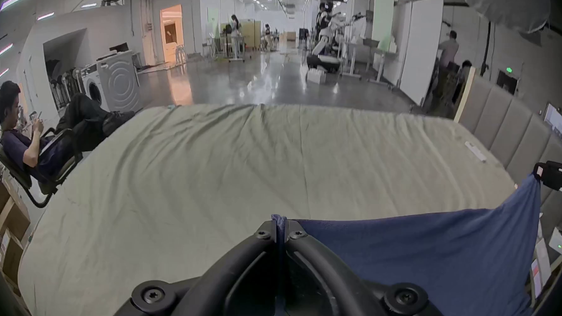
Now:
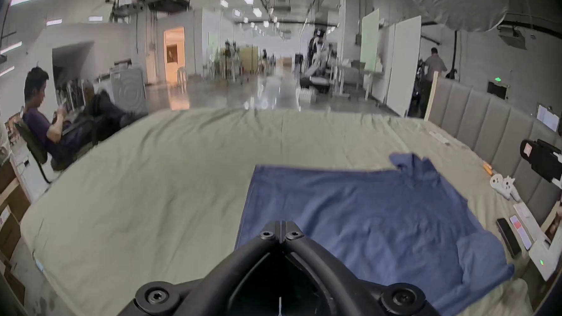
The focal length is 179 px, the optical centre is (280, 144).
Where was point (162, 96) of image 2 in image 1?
[162, 78]
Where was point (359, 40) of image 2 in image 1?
[370, 16]
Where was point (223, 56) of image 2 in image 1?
[224, 33]
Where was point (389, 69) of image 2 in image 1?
[404, 51]
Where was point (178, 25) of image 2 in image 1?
[175, 3]
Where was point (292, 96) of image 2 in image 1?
[298, 76]
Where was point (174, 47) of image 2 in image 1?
[172, 25]
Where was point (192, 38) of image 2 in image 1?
[190, 16]
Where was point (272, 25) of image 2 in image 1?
out of view
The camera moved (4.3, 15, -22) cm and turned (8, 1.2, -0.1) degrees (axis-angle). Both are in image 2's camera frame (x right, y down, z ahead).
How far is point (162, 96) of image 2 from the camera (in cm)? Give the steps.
Same point in image 1: (162, 78)
Lens distortion: too large to triangulate
Depth by eye ≈ 401.3 cm
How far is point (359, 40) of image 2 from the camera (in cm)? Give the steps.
Same point in image 1: (370, 16)
Lens distortion: too large to triangulate
Depth by eye ≈ 483.3 cm
